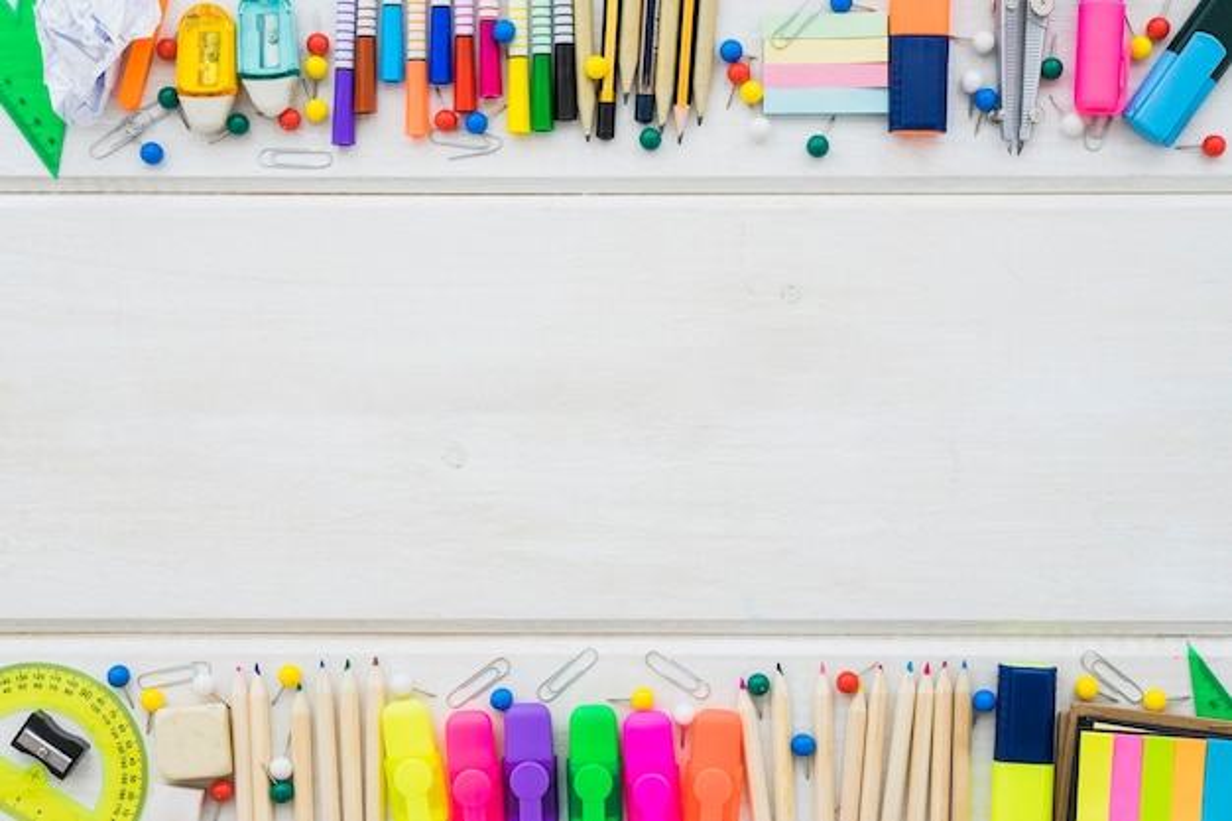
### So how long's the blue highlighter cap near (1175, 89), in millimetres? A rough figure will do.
46 mm

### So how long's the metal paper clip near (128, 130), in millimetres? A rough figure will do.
34 mm

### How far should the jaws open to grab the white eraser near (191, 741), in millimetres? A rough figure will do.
31 mm

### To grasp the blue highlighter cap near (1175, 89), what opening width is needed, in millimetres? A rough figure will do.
23 mm

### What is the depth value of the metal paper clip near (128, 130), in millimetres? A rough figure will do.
815 mm

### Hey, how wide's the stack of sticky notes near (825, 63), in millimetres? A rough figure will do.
49 mm

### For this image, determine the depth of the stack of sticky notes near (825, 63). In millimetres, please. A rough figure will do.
807 mm

